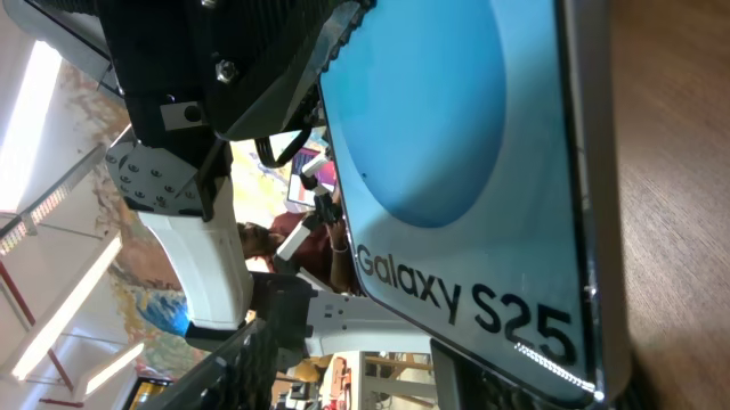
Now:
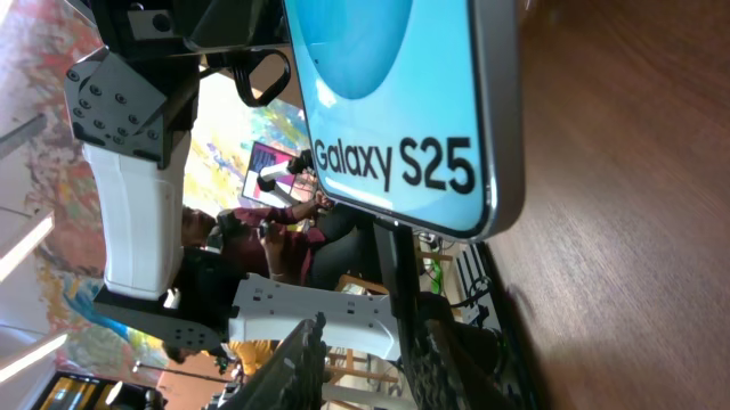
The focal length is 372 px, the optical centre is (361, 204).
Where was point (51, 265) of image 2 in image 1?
[123, 281]
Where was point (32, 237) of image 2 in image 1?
[105, 257]
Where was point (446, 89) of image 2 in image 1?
moved
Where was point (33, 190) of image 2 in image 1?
[101, 214]
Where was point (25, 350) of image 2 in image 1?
[110, 359]
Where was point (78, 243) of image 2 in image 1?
[143, 259]
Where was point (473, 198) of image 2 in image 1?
moved
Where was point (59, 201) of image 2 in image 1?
[124, 221]
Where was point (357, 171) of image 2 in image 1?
moved
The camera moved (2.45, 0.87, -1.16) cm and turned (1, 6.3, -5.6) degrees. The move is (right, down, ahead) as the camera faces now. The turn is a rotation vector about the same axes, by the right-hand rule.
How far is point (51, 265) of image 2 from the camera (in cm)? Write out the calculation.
Same point in image 1: (123, 281)
Lens distortion: small
Corrected for the turn = (123, 281) rotated by (-1, -6.3, 5.6) degrees = (52, 267)
Disparity in y = 267 - 265 = 2 px, too small to triangulate
Depth ≈ 317.5 cm
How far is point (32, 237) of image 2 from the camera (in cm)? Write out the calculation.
Same point in image 1: (105, 257)
Lens distortion: small
Corrected for the turn = (105, 257) rotated by (-1, -6.3, 5.6) degrees = (34, 239)
Disparity in x = 34 - 32 = 2 px, too small to triangulate
Depth ≈ 268.0 cm
